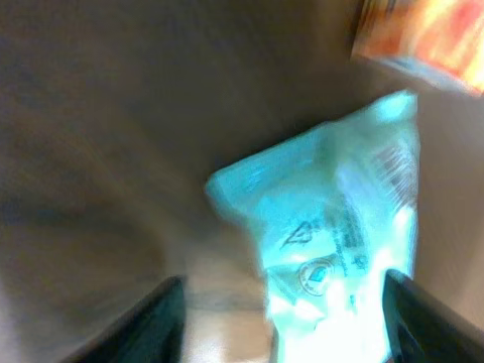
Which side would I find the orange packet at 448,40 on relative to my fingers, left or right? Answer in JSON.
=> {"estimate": "right"}
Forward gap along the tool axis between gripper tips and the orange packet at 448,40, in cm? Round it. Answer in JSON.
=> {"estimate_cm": 3}
